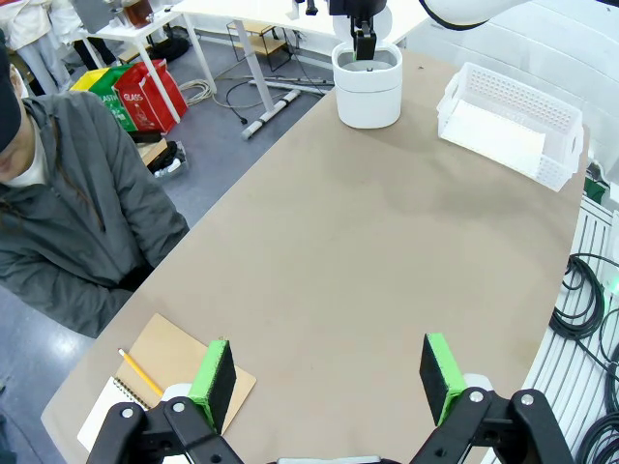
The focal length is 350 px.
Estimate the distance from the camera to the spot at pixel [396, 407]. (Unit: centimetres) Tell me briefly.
That's 41.6 centimeters.
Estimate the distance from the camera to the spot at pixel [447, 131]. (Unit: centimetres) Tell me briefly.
That's 61.6 centimeters.
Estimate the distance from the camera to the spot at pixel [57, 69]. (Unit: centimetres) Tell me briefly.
That's 239.6 centimeters.
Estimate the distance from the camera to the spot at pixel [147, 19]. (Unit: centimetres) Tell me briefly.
That's 165.5 centimeters.
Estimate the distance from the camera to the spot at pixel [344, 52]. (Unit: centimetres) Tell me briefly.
That's 62.7 centimeters.
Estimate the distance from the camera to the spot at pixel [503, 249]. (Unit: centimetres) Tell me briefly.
That's 50.5 centimeters.
